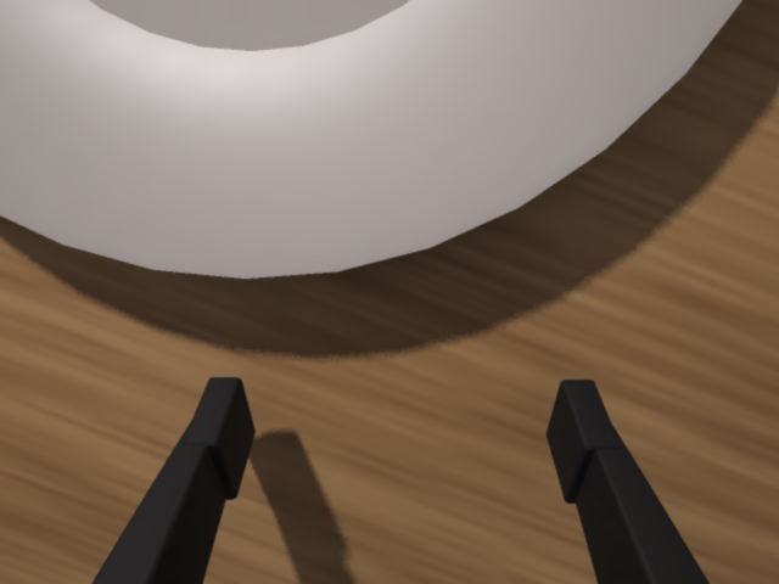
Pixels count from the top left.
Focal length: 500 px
[request] How far into the scene is point x=502, y=325, counting from the camera, in mm?
[reply] Estimated at 125 millimeters.
[request] Does the end effector have to travel left to line up with point x=701, y=22? Answer yes or no.
[reply] no
[request] What's the sideways correction so the jaws line up with point x=18, y=91, in mm?
[reply] Maybe 84 millimeters to the left.
[request] What lateral offset separates point x=502, y=325 from the gripper's fingertips, in mm?
[reply] 25 millimeters to the right or so.
